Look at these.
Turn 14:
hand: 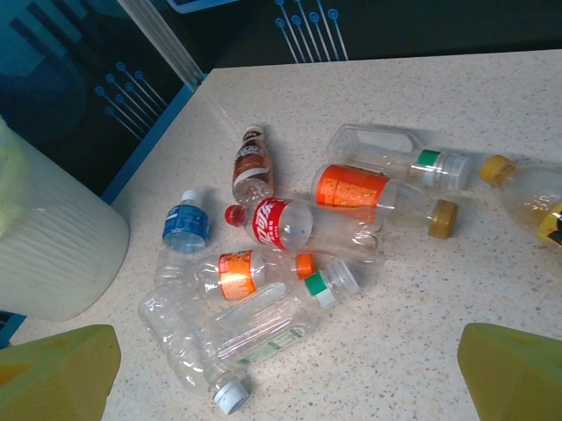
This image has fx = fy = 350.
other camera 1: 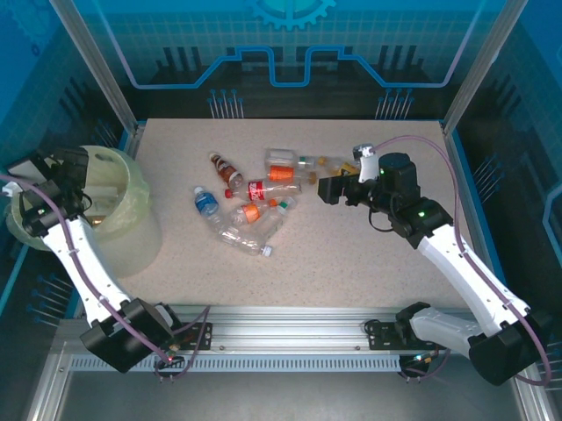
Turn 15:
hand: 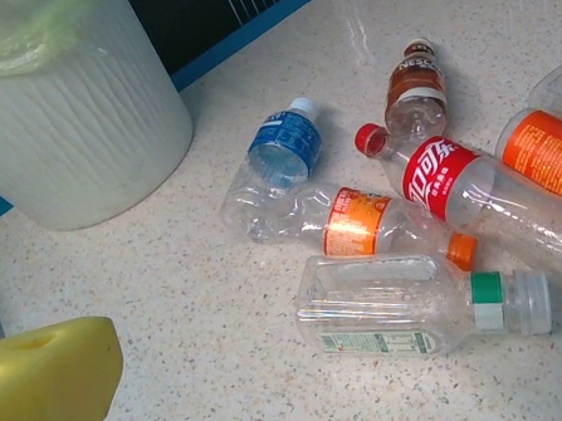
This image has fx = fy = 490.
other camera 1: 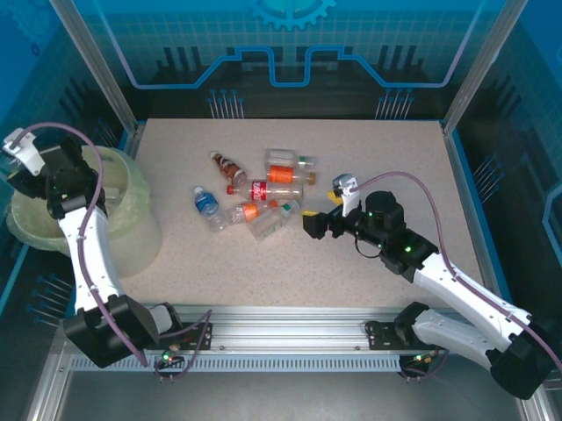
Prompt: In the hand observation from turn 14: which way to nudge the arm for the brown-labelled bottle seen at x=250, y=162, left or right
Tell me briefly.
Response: Left!

